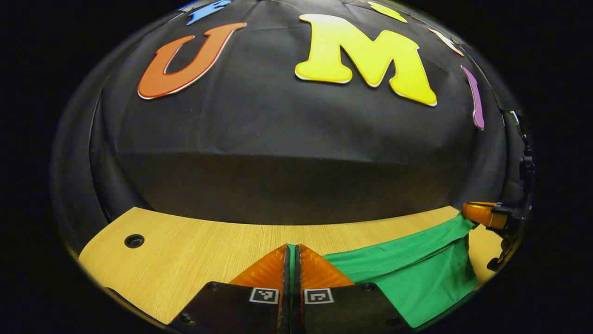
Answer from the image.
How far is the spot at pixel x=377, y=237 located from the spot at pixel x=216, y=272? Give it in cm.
My estimate is 29.3 cm.

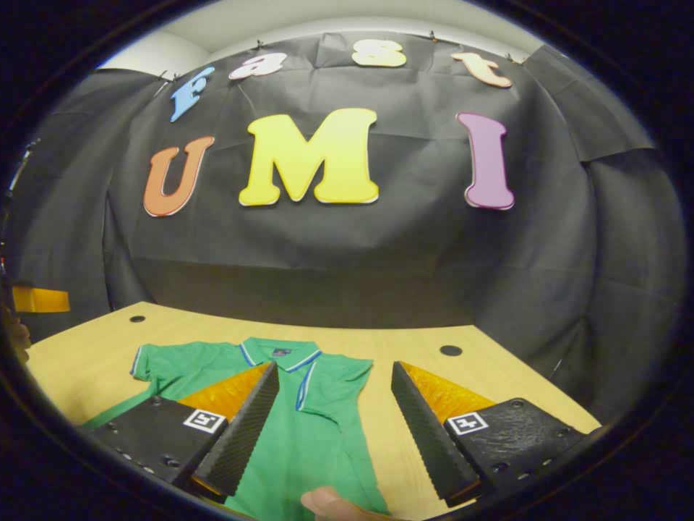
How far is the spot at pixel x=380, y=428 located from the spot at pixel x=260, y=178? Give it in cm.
My estimate is 65.5 cm.

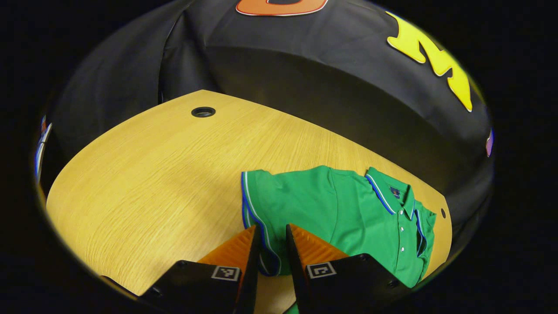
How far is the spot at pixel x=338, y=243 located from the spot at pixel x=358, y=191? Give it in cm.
My estimate is 10.5 cm.

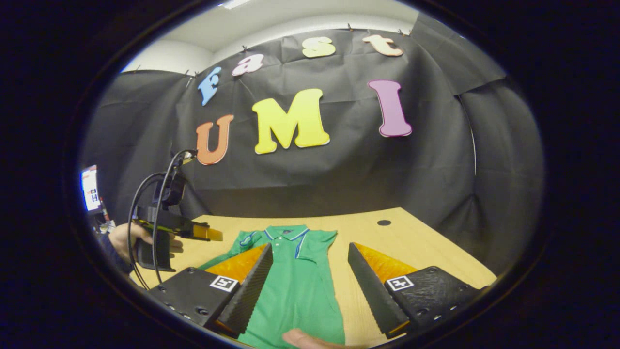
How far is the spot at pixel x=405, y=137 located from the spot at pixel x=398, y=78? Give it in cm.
My estimate is 34.6 cm.

